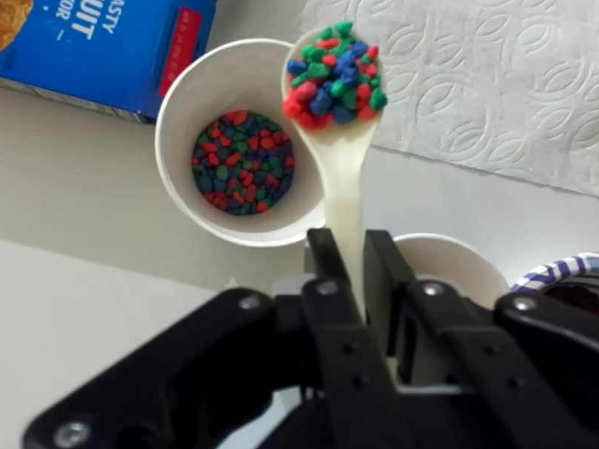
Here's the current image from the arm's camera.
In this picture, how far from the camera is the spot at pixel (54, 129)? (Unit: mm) 319 mm
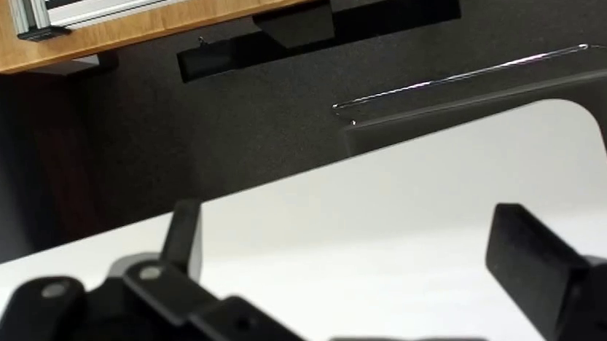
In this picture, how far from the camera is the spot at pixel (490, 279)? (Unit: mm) 584 mm
